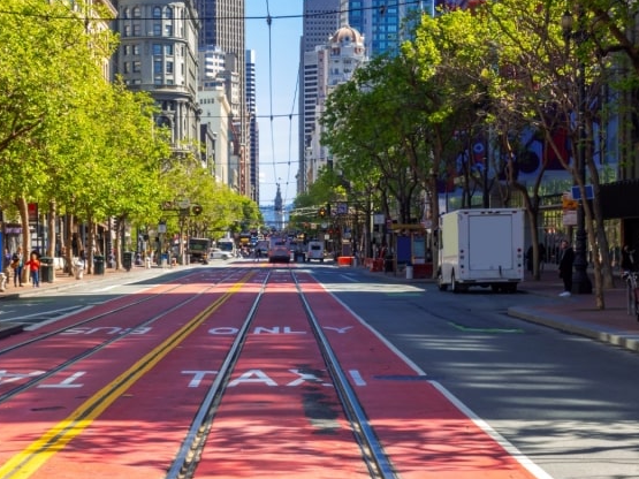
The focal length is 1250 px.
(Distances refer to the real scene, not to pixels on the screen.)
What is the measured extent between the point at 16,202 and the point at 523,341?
41663mm

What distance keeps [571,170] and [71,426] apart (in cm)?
2739

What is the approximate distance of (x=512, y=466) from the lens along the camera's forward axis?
9.76 metres

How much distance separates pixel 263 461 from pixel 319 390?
5.18 m

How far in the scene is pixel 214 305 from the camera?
37.6 metres

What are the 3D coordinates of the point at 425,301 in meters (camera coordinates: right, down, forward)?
(3.52, 2.05, 41.74)

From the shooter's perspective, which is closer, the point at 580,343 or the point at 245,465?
the point at 245,465

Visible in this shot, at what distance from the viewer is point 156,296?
148 feet

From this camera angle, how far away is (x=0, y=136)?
47.6 meters

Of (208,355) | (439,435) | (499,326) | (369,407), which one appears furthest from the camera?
(499,326)

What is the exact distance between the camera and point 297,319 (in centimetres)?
3030

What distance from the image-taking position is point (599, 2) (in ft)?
73.8

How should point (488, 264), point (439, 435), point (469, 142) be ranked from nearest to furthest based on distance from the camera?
point (439, 435) < point (488, 264) < point (469, 142)

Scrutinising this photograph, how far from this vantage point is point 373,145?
73.0 metres

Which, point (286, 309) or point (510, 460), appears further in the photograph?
point (286, 309)

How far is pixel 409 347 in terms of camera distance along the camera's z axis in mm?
22019

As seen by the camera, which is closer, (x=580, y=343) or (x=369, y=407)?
(x=369, y=407)

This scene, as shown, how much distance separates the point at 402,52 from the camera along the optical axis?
192 ft

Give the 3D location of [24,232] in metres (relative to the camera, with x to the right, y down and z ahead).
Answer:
(-13.97, -0.35, 59.26)

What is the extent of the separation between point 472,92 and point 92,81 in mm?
28722

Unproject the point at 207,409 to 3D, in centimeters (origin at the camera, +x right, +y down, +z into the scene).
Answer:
(-119, 180, 1323)

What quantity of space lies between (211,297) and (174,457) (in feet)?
110

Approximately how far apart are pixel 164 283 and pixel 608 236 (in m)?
23.6
